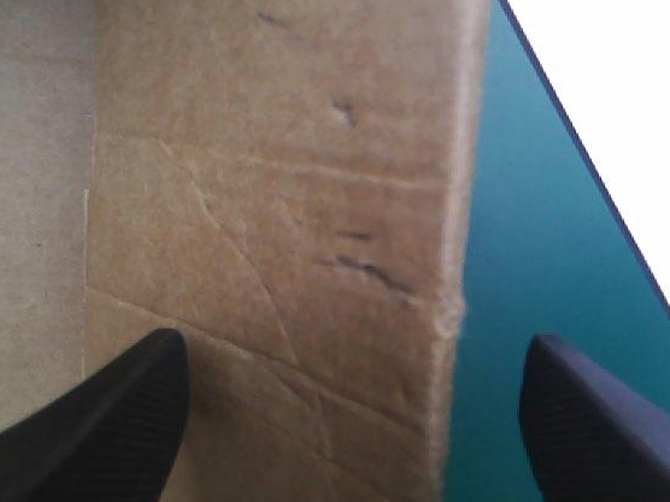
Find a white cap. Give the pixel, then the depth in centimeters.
no white cap visible
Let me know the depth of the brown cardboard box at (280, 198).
10.9 cm
